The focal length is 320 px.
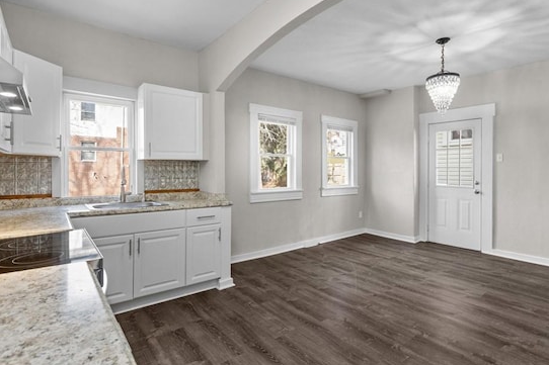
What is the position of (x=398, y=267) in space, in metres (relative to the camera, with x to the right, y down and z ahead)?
(1.57, 1.07, 3.97)

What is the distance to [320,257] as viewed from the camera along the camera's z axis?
4.47 m

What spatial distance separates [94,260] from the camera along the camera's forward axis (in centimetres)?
133

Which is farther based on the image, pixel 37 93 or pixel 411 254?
pixel 411 254

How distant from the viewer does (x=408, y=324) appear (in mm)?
2536

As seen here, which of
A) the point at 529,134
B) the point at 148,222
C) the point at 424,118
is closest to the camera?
the point at 148,222

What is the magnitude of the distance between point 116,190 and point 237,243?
5.31 ft

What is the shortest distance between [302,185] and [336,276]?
171cm

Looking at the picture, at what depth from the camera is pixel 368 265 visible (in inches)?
161

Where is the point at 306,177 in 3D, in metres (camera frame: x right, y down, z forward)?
(0.52, -0.08, 5.08)

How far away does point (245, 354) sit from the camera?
218cm

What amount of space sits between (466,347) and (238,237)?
2850 mm

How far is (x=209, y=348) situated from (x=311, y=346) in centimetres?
71

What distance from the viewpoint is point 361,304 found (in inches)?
115

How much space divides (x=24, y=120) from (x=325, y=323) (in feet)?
9.33

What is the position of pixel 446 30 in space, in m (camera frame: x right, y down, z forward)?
(1.73, -1.52, 3.12)

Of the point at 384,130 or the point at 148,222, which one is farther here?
the point at 384,130

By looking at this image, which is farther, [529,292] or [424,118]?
[424,118]

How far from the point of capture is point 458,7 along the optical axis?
2676 mm

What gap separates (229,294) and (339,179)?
10.6 ft

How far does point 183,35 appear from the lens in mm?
3414

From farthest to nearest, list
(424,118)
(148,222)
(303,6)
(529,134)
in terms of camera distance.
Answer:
(424,118)
(529,134)
(148,222)
(303,6)

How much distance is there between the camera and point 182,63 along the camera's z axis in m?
3.76
